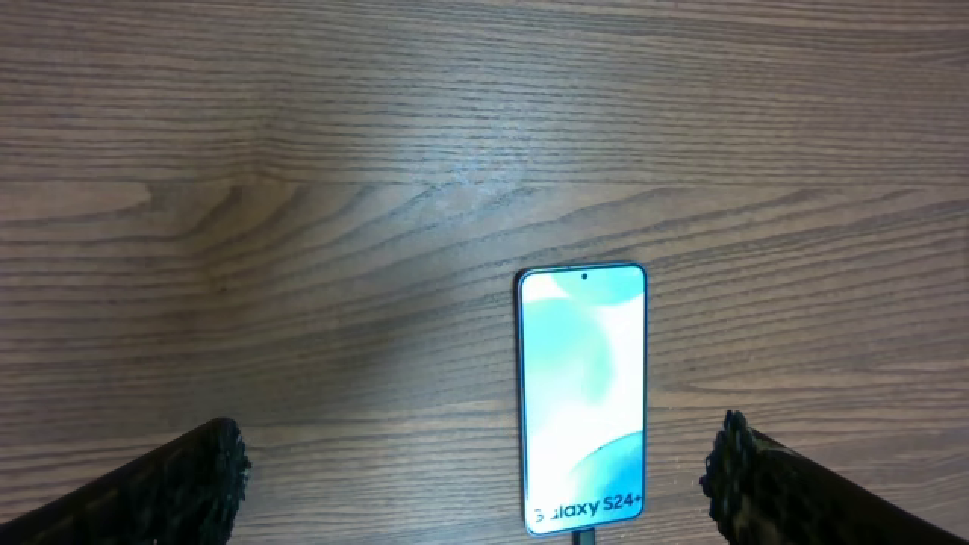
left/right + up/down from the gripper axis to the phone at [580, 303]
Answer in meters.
Go 0.052 m right and 0.062 m down.
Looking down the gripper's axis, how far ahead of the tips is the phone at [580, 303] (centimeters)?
Roughly 16.5 cm ahead of the tips.
